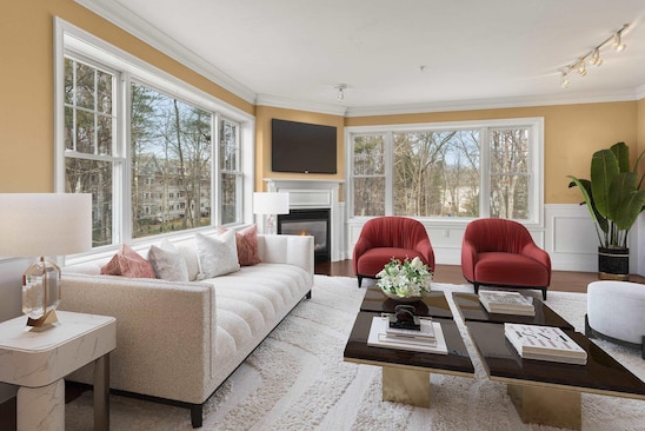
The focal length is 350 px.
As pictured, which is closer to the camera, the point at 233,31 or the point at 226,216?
the point at 233,31

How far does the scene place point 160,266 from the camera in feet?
8.11

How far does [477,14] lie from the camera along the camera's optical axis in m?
2.89

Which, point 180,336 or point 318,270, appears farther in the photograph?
point 318,270

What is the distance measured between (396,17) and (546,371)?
2.74 meters

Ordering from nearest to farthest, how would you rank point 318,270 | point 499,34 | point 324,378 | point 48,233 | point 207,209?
point 48,233
point 324,378
point 499,34
point 207,209
point 318,270

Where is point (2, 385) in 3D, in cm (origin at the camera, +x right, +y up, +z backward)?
(-185, -98, -197)

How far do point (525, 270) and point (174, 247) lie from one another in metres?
3.54

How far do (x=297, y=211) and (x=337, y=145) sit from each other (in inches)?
55.9

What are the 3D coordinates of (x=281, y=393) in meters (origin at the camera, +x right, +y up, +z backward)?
(-0.24, -1.06, -2.09)

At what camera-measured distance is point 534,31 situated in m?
3.22

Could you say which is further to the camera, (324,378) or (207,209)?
(207,209)

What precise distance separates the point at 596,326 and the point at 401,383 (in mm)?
1884

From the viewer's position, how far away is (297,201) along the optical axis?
561 cm

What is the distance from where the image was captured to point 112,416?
186cm

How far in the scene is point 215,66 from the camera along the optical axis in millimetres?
4036

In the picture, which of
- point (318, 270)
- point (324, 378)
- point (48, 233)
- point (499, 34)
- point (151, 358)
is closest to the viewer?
point (48, 233)

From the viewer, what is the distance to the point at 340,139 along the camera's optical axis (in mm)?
6136

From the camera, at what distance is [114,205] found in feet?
9.81

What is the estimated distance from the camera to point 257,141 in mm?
5344

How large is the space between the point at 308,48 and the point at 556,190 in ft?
14.4

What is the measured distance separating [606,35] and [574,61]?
691 mm

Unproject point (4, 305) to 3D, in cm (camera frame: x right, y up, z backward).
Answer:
(-185, -52, -196)
